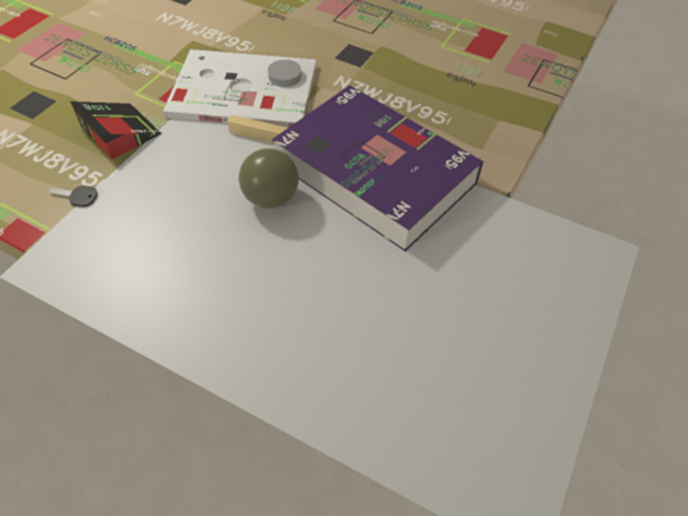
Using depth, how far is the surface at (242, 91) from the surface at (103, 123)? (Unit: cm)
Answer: Approx. 15.6 cm.
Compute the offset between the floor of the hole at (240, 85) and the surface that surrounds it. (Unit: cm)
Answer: Approx. 0.5 cm.
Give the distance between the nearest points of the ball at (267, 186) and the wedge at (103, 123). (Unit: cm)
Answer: Approx. 12.9 cm.
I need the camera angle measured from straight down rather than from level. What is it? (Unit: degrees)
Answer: Approx. 37 degrees.
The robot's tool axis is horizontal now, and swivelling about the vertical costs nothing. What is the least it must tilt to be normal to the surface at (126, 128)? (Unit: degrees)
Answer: Approx. 60 degrees.
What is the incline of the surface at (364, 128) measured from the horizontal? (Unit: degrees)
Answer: Approx. 0 degrees.
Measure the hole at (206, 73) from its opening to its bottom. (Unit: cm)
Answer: Approx. 0.5 cm.
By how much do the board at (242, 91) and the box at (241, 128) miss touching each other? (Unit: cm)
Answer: Approx. 0.5 cm.
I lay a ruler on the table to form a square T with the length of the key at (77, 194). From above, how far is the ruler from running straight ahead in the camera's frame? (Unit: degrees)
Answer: Approx. 12 degrees.
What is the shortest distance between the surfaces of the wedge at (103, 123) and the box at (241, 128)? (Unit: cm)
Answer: Approx. 7.1 cm.
